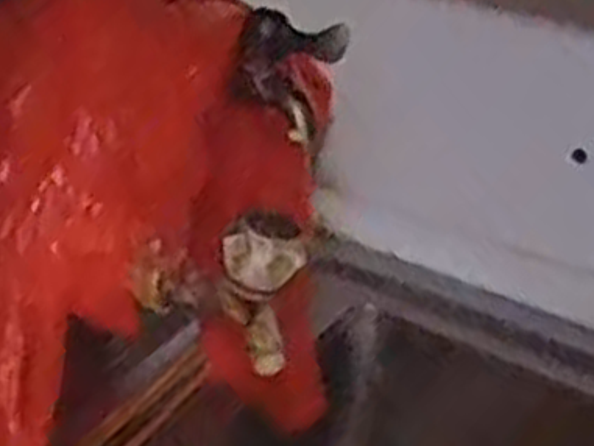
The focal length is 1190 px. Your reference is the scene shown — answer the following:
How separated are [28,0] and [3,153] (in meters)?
0.10

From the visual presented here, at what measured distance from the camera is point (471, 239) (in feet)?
3.55

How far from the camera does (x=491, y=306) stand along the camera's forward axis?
1.04 meters

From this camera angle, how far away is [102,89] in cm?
67.5

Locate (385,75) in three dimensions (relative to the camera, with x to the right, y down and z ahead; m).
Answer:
(0.078, -0.130, 1.056)

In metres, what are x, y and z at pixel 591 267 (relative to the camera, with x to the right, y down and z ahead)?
(0.245, 0.036, 1.023)

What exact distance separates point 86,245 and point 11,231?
43 mm

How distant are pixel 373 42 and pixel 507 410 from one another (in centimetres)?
33.4

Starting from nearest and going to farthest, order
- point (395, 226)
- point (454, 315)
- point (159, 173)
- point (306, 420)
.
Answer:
1. point (159, 173)
2. point (306, 420)
3. point (454, 315)
4. point (395, 226)

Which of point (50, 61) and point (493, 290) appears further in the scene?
point (493, 290)

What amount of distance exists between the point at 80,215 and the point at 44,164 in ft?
0.12

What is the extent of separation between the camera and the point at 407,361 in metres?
1.04

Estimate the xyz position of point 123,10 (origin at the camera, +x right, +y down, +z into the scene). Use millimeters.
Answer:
(-103, -127, 705)

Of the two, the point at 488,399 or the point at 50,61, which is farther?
the point at 488,399

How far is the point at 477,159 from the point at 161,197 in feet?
1.49

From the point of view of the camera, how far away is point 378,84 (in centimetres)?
106.7

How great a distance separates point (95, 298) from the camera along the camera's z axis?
66.3 cm

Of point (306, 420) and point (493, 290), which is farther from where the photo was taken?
point (493, 290)

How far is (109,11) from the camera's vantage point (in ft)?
2.31

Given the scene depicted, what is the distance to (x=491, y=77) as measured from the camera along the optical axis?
0.97 m

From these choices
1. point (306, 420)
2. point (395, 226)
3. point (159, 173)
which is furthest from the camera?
point (395, 226)

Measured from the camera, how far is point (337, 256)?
1051mm

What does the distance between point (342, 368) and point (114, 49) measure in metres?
0.48
